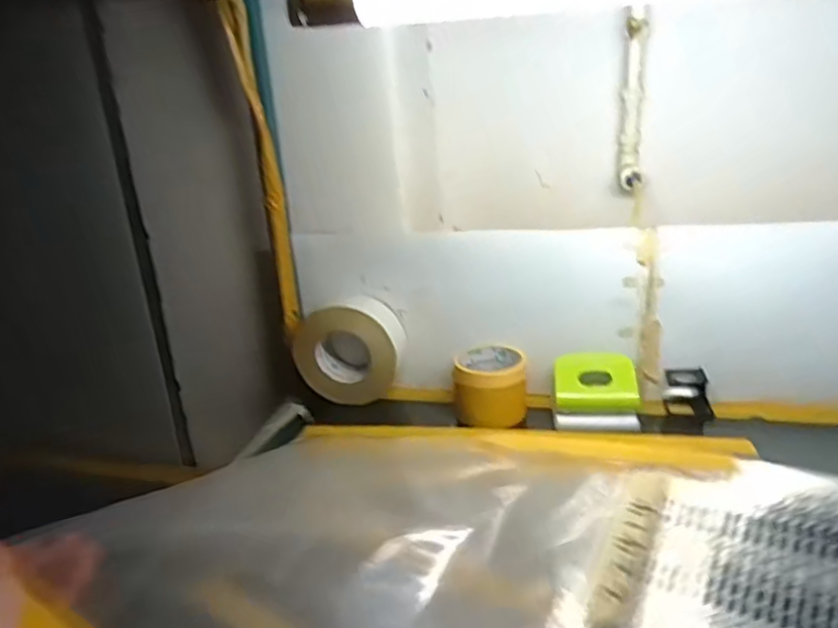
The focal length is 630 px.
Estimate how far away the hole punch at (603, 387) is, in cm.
76.3
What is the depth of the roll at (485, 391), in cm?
80.3
